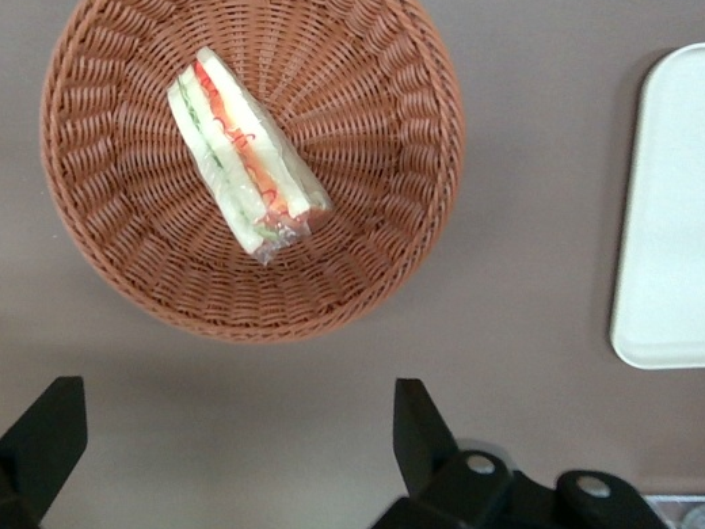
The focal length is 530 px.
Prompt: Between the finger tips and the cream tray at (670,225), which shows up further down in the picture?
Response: The finger tips.

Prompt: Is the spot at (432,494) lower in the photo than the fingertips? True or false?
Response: True.

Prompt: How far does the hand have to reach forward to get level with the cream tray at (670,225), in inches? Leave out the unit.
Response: 10.1

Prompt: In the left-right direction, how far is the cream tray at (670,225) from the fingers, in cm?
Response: 32.4 to the right

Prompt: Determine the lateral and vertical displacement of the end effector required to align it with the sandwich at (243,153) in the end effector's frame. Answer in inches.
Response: 0.4 to the left, then 2.5 up

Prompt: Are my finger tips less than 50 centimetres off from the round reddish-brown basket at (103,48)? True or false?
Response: True.

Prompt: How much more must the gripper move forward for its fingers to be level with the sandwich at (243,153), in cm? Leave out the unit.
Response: 16.9

